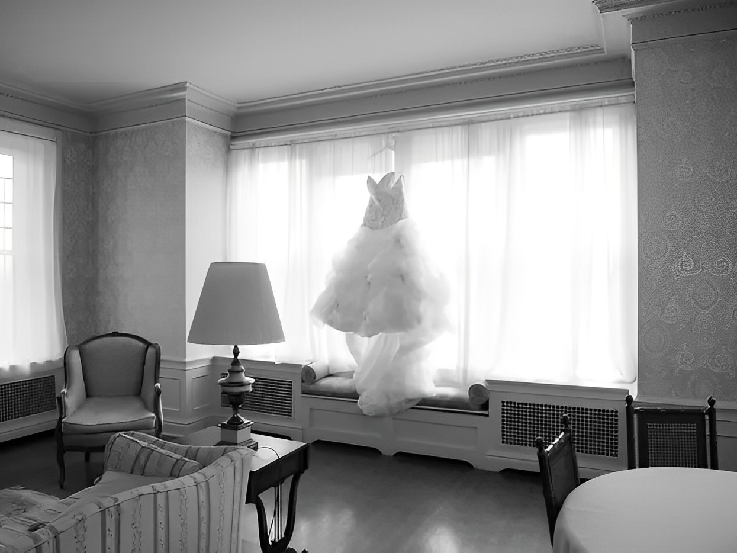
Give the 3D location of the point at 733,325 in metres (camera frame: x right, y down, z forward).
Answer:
(1.83, 0.25, 2.97)

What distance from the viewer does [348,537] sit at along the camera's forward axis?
2934 mm

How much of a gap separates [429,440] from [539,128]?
7.71 feet

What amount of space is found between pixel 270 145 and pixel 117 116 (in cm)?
138

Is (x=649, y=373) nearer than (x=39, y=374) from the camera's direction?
Yes

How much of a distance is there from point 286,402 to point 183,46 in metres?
2.75

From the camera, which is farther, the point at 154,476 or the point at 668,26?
the point at 668,26

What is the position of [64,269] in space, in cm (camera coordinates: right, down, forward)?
(-263, -6, 498)

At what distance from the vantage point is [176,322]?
4801 mm

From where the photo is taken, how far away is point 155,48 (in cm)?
383

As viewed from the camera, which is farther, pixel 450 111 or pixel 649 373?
pixel 450 111

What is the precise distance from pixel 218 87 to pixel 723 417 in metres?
4.07

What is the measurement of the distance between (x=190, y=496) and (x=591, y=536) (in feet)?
3.54

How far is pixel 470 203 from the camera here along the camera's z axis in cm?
434

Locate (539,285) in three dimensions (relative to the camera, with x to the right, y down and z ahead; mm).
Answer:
(1202, 64, 4134)

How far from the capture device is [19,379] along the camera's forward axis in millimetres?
4578

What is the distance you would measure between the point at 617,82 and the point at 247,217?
3088 millimetres

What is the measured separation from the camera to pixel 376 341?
4.31m

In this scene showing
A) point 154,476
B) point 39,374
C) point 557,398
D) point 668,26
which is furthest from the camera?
point 39,374

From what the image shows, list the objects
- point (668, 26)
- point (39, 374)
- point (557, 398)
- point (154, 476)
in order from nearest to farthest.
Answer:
1. point (154, 476)
2. point (668, 26)
3. point (557, 398)
4. point (39, 374)

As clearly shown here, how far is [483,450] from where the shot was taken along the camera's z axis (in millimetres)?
3990

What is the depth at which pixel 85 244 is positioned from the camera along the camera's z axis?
518 cm

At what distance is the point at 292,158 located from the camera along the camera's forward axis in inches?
197
